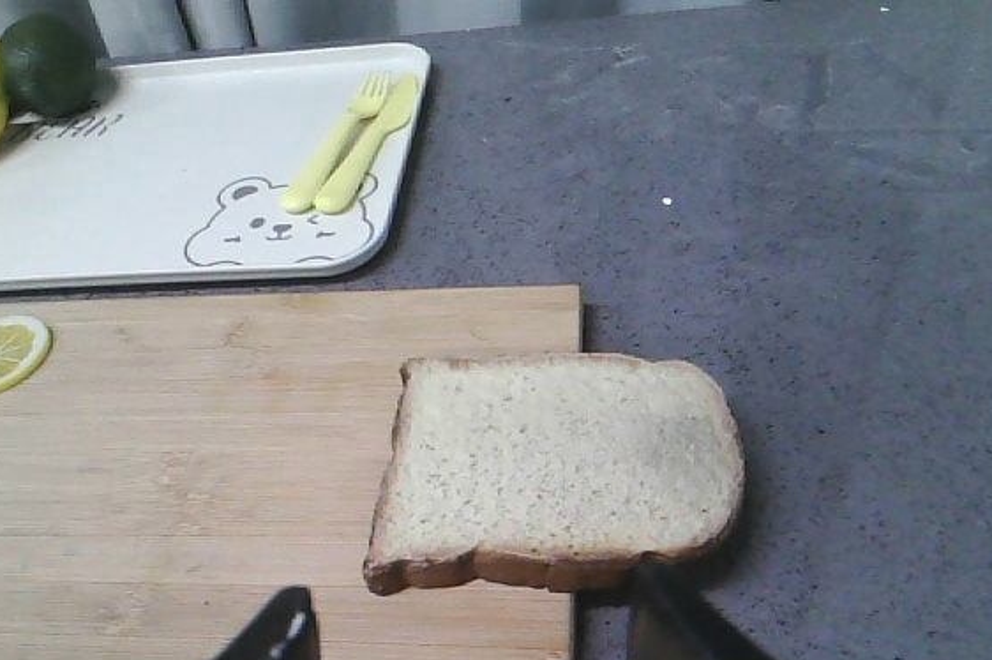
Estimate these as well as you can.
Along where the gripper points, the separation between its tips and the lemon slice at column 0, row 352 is 32.8 cm.
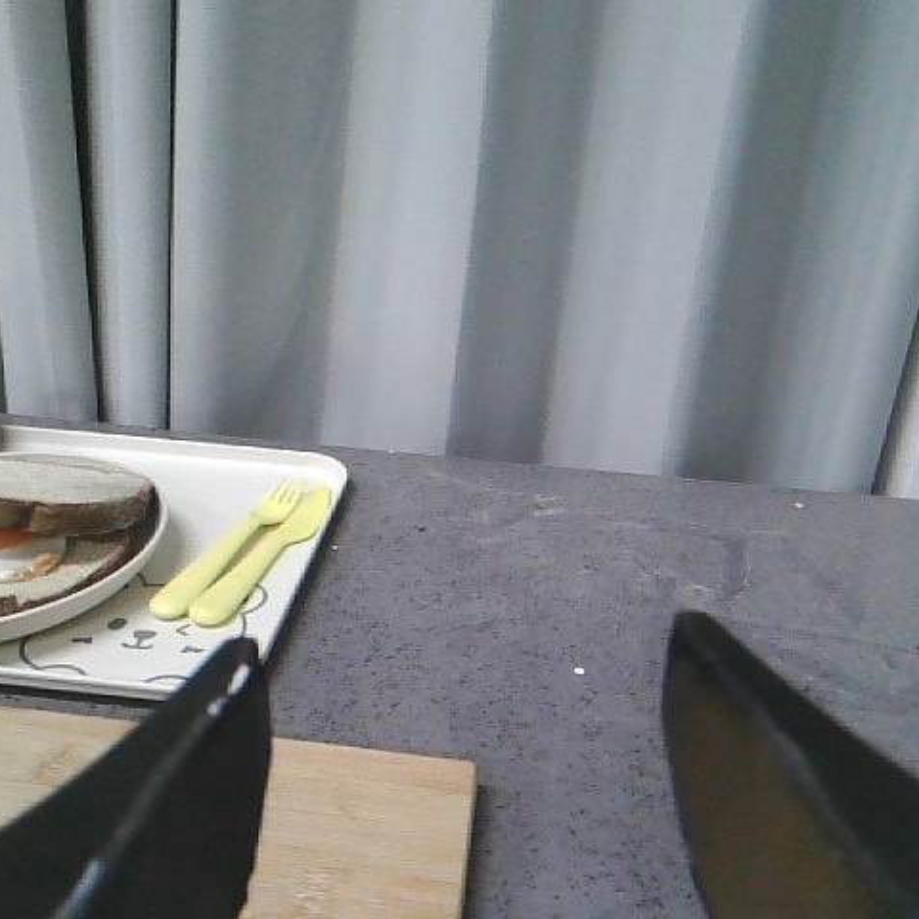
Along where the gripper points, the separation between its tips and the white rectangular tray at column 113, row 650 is 31.4 cm.
